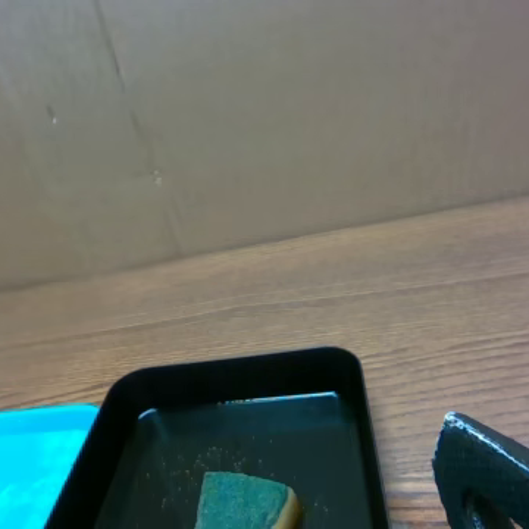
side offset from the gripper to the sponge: 2.2 cm to the right
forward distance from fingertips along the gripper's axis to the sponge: 11.0 cm
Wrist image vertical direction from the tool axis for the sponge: Down
